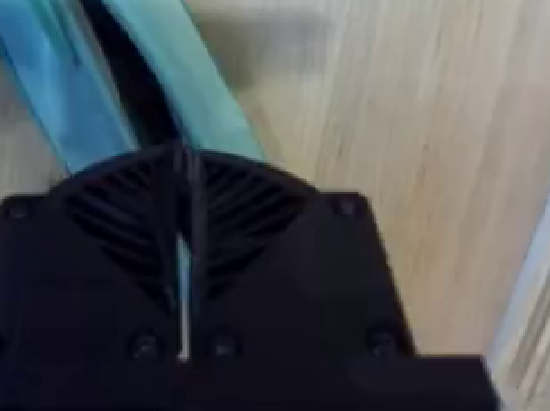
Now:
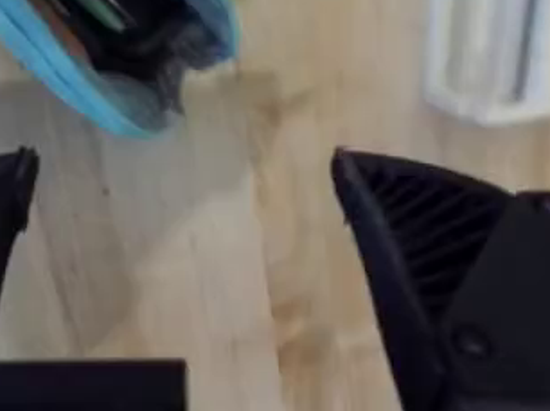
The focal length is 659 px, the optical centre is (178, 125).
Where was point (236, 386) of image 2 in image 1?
out of view
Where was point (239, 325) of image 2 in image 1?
out of view
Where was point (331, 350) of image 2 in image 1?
out of view
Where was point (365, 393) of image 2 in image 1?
out of view
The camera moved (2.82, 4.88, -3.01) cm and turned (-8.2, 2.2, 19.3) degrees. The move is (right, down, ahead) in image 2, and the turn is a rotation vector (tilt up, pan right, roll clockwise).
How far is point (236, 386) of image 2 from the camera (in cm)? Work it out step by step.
Match in image 1: out of view, so can't triangulate
Depth ≈ 46.7 cm
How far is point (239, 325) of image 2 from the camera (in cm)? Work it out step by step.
Match in image 1: out of view, so can't triangulate
Depth ≈ 45.5 cm
